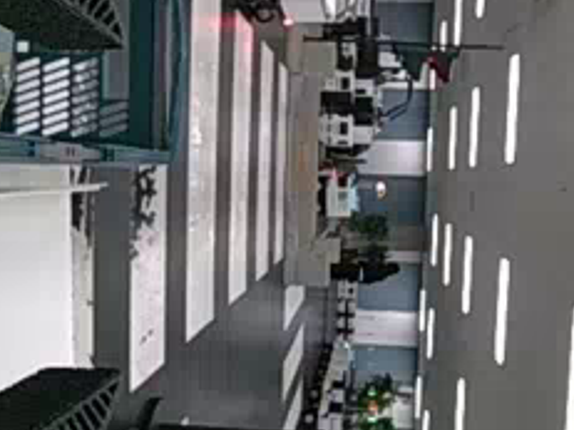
Operator: Kindly provide the distance between the point at (490, 125) and the point at (498, 366).
a: 3.25m b: 1.55m c: 2.24m
Robot: a: 3.25m
Operator: The point at (284, 26) — depth?
a: 5.99m b: 2.24m c: 3.66m
Robot: a: 5.99m
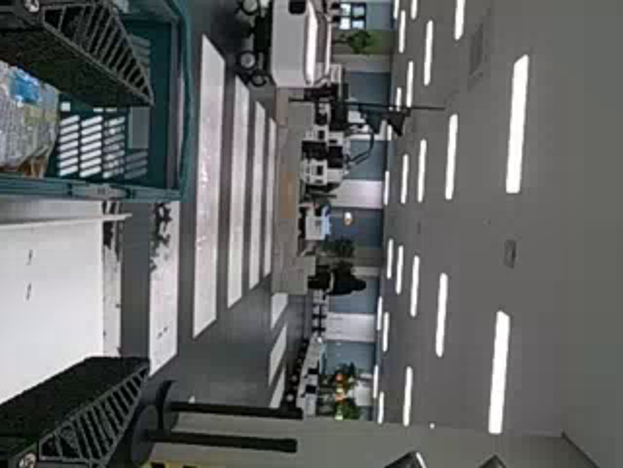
Operator: Kindly provide the distance between the point at (226, 61) and the point at (261, 351).
a: 0.98m b: 0.49m c: 3.99m d: 1.98m
Robot: c: 3.99m
Operator: The point at (226, 61) — depth?
a: 1.74m b: 0.82m c: 3.69m d: 0.39m
Robot: c: 3.69m
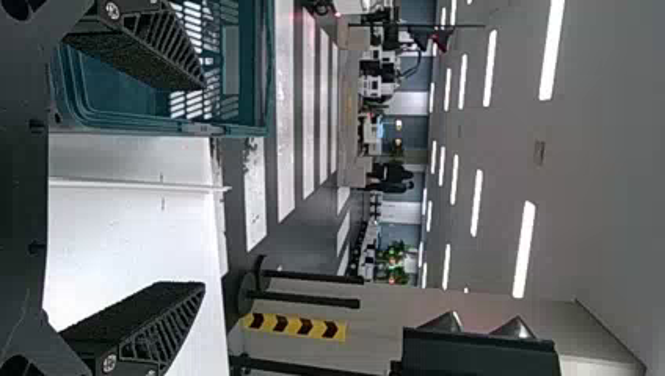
Operator: Kindly provide the distance between the point at (526, 309) and the point at (496, 83).
a: 4.00m b: 8.76m
Robot: a: 4.00m
Operator: The point at (342, 315) — depth?
a: 1.75m b: 1.16m c: 2.63m d: 0.77m
Robot: c: 2.63m
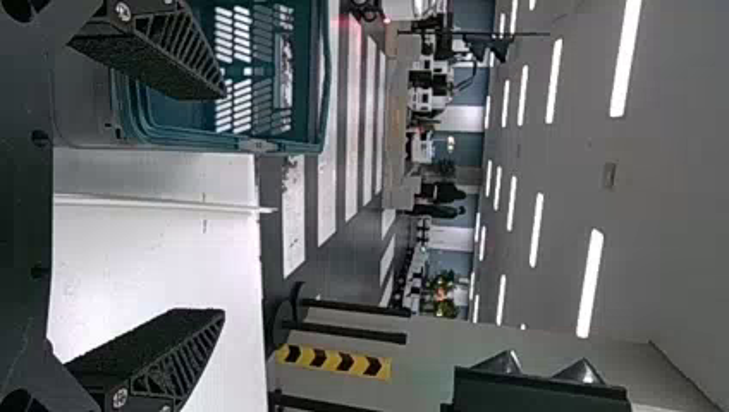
Operator: Kindly provide the distance between the point at (461, 74) and the point at (430, 296).
a: 1.99m b: 7.24m c: 3.80m d: 1.05m
Robot: b: 7.24m
Operator: The point at (150, 280) — depth?
a: 0.27m b: 0.41m c: 0.12m d: 0.18m
Robot: b: 0.41m
